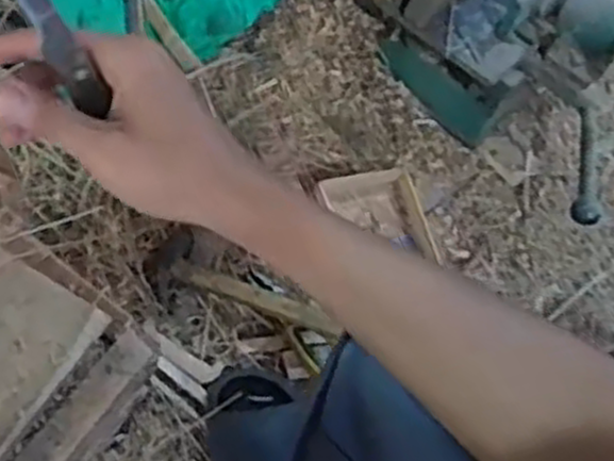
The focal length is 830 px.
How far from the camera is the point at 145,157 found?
349 mm

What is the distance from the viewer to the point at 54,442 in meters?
0.68

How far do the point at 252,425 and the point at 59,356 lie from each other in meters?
0.23

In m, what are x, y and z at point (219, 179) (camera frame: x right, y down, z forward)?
(-0.039, -0.023, 0.358)

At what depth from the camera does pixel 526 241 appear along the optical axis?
107.8 cm

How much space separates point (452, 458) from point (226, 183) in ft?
0.66

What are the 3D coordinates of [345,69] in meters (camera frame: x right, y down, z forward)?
(0.043, -0.207, 1.067)

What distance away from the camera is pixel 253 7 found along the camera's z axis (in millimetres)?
1004

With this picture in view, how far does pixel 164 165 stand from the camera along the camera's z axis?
0.35 meters

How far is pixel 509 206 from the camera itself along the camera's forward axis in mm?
1083

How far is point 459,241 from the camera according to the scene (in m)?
1.06

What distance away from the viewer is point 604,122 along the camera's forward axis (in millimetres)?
1188

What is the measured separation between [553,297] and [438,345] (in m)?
0.69

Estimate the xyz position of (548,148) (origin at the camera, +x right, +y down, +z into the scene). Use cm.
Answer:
(29.1, -10.9, 110.8)

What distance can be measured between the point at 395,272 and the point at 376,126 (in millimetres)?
682

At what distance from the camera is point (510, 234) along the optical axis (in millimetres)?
1077
